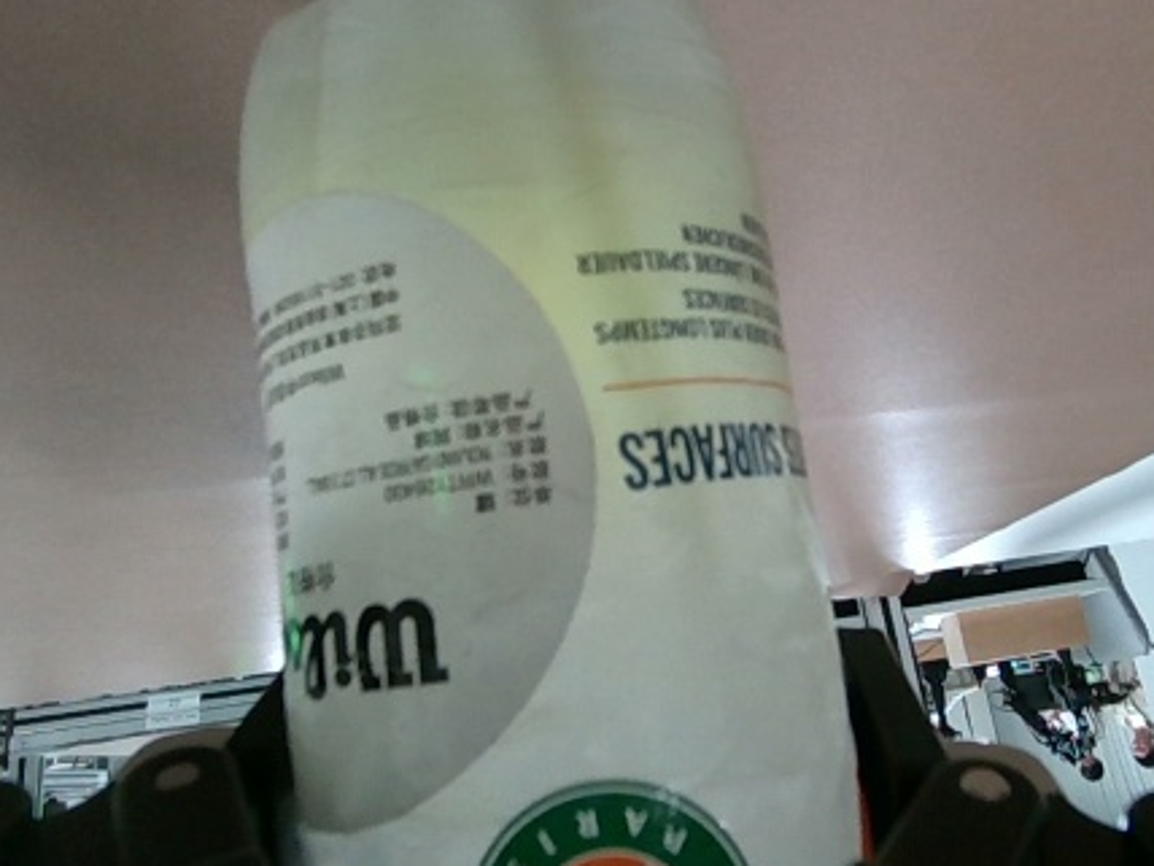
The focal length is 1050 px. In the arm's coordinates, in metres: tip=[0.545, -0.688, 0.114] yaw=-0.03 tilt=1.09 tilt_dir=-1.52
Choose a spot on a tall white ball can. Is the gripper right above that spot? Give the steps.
Tall white ball can: at (529, 459)
Where the gripper would land: (520, 65)
Gap right in the picture ≈ -0.001 m
Gap up in the picture ≈ 0.062 m (as if seen from straight overhead; perspective puts the point's pixel below the landing spot)
Picture right, in the arm's axes = (cos(yaw), sin(yaw)) = (cos(-0.03), sin(-0.03)) = (1.000, -0.030)
Picture up, in the arm's axes = (-sin(yaw), cos(yaw)) = (0.030, 1.000)
Move = gap right × picture right + gap up × picture up = -0.001 × (1.000, -0.030) + 0.062 × (0.030, 1.000) = (0.001, 0.062) m
Goal = tip + move = (0.545, -0.688) + (0.001, 0.062) = (0.546, -0.626) m
Distance to move = √(0.001² + 0.062²) = 0.062 m
Lined up (within 0.02 m)? 0.062 ≥ 0.02, so no
